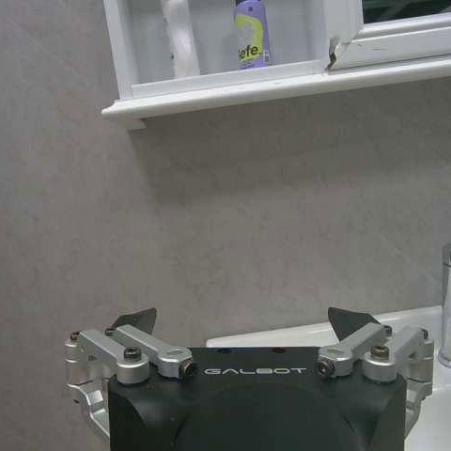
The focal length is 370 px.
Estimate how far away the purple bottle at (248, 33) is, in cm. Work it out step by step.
Physical size ≈ 4.1 cm
Edge pixels: (237, 35), (267, 32)
Size in pixels = √((267 − 237)² + (35 − 32)²) = 30 px
Depth = focal length × physical size / size in pixels = 370 × 4.1 / 30 = 50.6 cm
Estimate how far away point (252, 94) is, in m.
0.466
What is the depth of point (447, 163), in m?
0.605
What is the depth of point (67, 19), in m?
0.561
